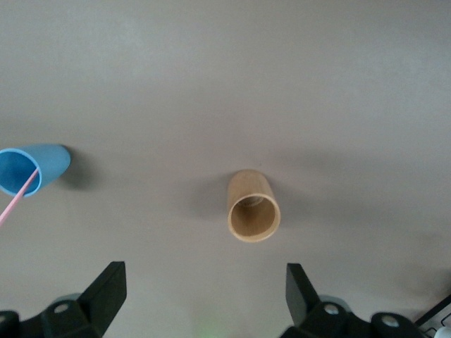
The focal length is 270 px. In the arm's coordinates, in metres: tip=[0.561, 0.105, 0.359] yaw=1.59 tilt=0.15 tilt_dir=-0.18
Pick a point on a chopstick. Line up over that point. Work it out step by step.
Chopstick: at (22, 191)
Spot straight below the gripper: (224, 152)
Gap right in the image ≈ -0.320 m
Gap up in the image ≈ -0.041 m
Image right, in the arm's axes = (cos(yaw), sin(yaw)) = (cos(1.59), sin(1.59)) = (-0.019, 1.000)
Image up, in the arm's axes = (-sin(yaw), cos(yaw)) = (-1.000, -0.019)
Move = gap right × image right + gap up × image up = -0.320 × (-0.019, 1.000) + (-0.041) × (-1.000, -0.019) = (0.047, -0.319) m
New position = tip + move = (0.561, 0.105) + (0.047, -0.319) = (0.608, -0.214) m
Length of the move = √(0.047² + (-0.319)²) = 0.322 m
Lined up before moving (within 0.02 m)? 0.322 ≥ 0.02, so no
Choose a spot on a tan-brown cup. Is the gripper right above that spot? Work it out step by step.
Tan-brown cup: at (252, 205)
Spot straight below the gripper: (224, 152)
Gap right in the image ≈ 0.054 m
Gap up in the image ≈ -0.106 m
Image right, in the arm's axes = (cos(yaw), sin(yaw)) = (cos(1.59), sin(1.59)) = (-0.019, 1.000)
Image up, in the arm's axes = (-sin(yaw), cos(yaw)) = (-1.000, -0.019)
Move = gap right × image right + gap up × image up = 0.054 × (-0.019, 1.000) + (-0.106) × (-1.000, -0.019) = (0.105, 0.056) m
New position = tip + move = (0.561, 0.105) + (0.105, 0.056) = (0.666, 0.161) m
Length of the move = √(0.105² + 0.056²) = 0.119 m
Lined up (within 0.02 m)? 0.119 ≥ 0.02, so no
